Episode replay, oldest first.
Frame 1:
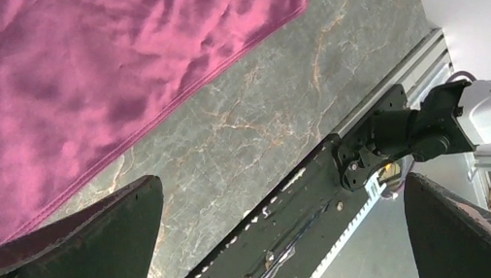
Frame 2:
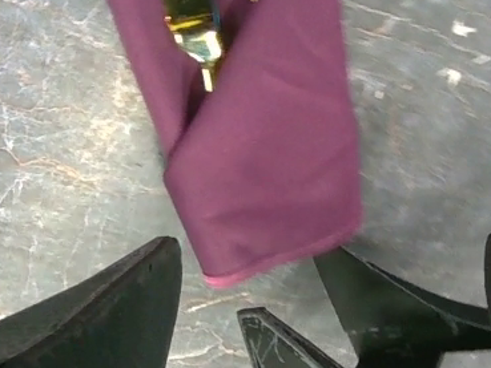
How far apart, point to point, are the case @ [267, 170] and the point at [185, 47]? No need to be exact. roughly 64 mm
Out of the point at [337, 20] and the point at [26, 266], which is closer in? the point at [337, 20]
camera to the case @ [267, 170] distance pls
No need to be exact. roughly 254 mm
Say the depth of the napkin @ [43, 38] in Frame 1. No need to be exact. roughly 323 mm
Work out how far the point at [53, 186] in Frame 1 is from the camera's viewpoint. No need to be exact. roughly 326 mm
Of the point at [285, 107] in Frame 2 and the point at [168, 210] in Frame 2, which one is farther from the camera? the point at [168, 210] in Frame 2
